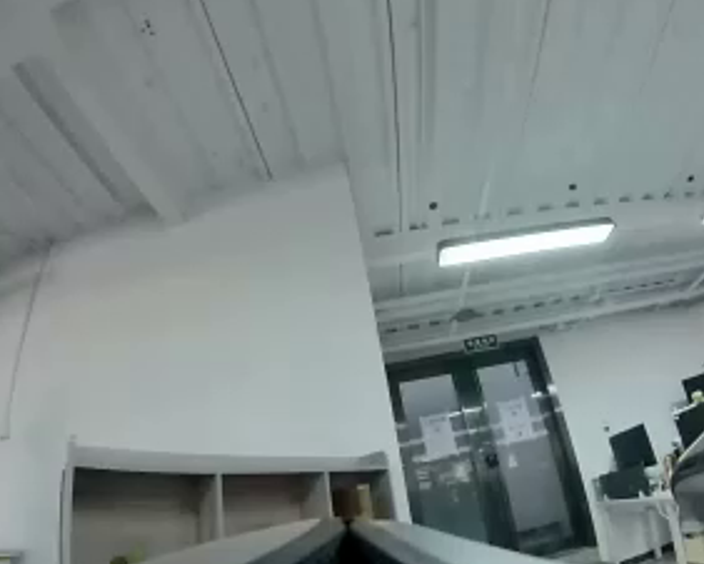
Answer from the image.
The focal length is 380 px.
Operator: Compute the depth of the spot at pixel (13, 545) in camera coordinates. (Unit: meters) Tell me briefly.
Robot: Roughly 1.09 metres.
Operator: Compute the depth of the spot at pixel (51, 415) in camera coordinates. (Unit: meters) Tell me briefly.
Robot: Roughly 1.43 metres.
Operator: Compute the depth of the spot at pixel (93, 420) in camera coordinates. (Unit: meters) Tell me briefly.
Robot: Roughly 1.39 metres.
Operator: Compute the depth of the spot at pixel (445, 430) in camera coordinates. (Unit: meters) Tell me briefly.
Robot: Roughly 3.64 metres.
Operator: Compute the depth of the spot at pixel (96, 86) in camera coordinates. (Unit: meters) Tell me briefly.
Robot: Roughly 1.43 metres.
